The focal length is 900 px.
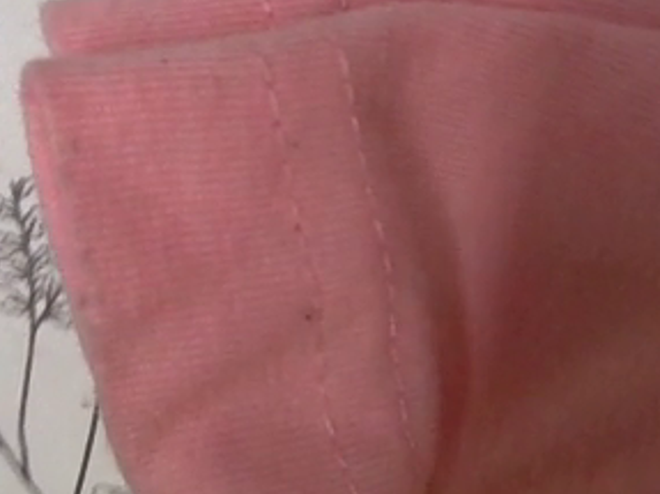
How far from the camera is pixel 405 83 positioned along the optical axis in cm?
7.4

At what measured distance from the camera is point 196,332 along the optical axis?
67mm

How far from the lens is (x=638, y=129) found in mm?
80

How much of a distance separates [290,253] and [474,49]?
24 mm

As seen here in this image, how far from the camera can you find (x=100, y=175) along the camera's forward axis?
6.4cm

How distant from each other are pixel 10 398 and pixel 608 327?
61mm

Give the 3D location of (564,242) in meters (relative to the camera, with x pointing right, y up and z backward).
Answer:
(0.022, 0.000, -0.084)

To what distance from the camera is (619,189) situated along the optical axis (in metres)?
0.082

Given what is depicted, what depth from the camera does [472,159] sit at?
78 mm

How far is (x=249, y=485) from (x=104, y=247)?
2.1cm

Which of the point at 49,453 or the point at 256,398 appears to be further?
the point at 49,453

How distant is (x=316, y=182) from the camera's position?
6.8 centimetres

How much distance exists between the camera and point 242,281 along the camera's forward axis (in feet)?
0.220

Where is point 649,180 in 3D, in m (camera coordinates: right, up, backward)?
(0.029, 0.006, -0.081)

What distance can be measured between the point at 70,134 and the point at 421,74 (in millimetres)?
29

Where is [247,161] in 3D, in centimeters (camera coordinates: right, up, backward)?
(-0.6, 0.6, -6.6)

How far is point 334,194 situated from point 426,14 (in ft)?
0.059

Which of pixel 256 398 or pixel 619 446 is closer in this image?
pixel 256 398

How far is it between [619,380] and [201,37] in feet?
0.171

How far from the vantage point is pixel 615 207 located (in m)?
0.082
